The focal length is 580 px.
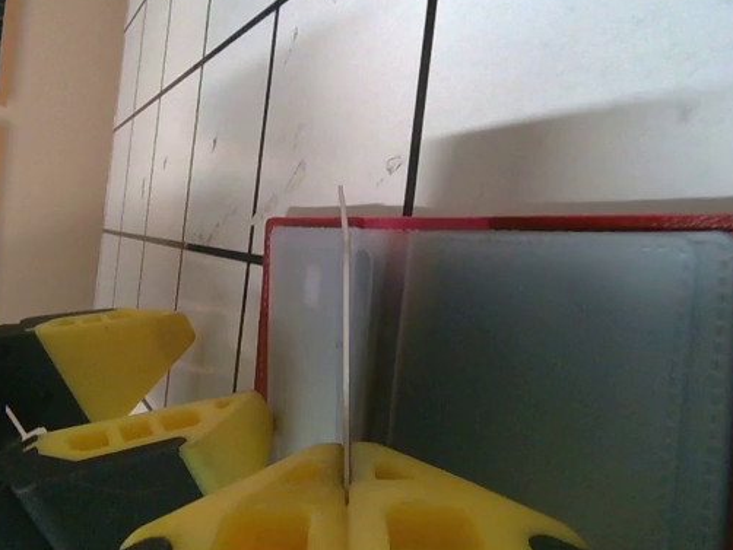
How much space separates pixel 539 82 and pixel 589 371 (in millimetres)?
56

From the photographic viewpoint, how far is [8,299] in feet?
1.900

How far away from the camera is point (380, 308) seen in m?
0.119

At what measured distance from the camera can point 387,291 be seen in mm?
118

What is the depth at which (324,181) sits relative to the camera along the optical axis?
177mm

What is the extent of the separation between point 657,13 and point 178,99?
1.008ft

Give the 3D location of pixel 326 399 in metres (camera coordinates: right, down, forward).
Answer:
(-0.009, 0.028, 0.129)

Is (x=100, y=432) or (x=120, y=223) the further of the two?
(x=120, y=223)

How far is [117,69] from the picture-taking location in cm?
60.7

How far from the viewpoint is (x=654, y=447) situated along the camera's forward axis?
77 millimetres

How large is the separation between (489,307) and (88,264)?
0.607 meters

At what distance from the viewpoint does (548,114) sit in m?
0.106

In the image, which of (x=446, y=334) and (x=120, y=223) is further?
(x=120, y=223)

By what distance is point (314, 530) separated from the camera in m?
0.066

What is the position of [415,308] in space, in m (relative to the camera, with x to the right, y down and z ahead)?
(0.009, 0.006, 0.111)

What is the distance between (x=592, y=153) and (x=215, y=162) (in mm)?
208

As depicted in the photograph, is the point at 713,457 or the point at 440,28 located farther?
the point at 440,28
